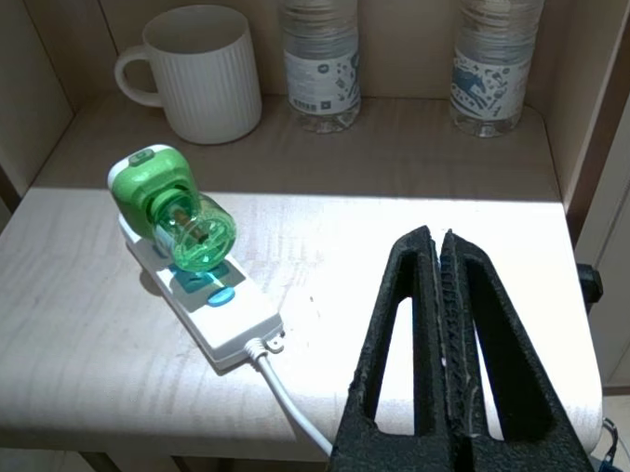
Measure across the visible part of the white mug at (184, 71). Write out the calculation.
True size ≈ 11.4 cm
Edges: (174, 8), (197, 143)
Apparent size = √((197 − 174)² + (143 − 8)²) = 137 px
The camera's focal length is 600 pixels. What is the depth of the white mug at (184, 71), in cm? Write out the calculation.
Depth = focal length × true size / apparent size = 600 × 11.4 / 137 = 49.9 cm
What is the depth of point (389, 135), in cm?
56.0
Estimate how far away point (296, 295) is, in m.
0.428
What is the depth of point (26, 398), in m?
0.398
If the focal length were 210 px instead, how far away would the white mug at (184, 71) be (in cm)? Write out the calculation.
Depth = focal length × true size / apparent size = 210 × 11.4 / 137 = 17.5 cm
